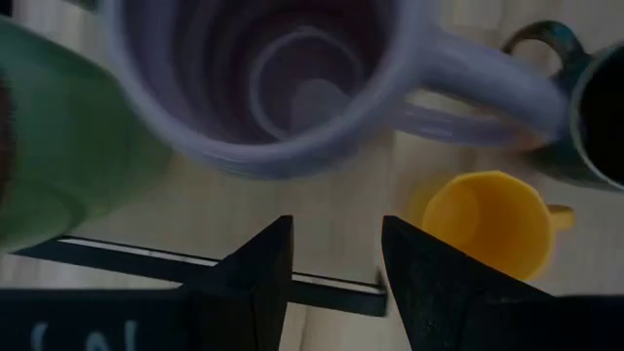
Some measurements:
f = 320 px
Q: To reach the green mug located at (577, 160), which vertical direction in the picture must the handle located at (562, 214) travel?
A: up
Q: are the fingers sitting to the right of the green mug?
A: no
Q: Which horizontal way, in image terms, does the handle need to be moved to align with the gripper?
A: left
